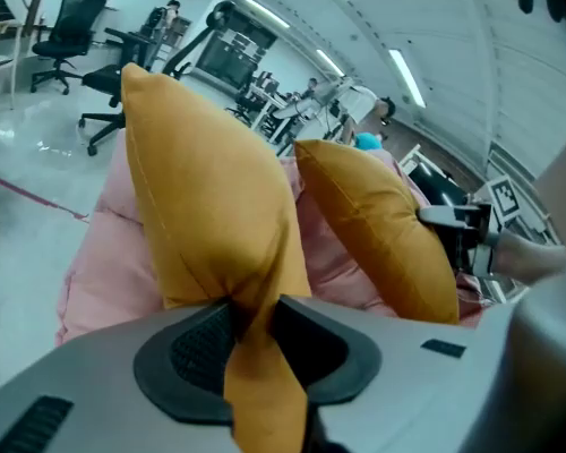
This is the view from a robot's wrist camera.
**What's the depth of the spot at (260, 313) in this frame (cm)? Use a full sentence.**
The z-distance from the camera to the spot at (260, 313) is 9.7 centimetres.

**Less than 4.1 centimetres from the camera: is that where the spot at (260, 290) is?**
No.

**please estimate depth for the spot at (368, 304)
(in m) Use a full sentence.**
From where the picture was taken, the spot at (368, 304) is about 0.364 metres away.

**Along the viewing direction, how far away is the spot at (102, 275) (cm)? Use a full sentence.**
The spot at (102, 275) has a depth from the camera of 17.8 centimetres.

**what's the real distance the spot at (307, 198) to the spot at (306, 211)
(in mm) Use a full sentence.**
The spot at (306, 211) lies at a distance from the spot at (307, 198) of about 32 millimetres.

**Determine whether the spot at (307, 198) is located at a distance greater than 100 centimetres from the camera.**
No.

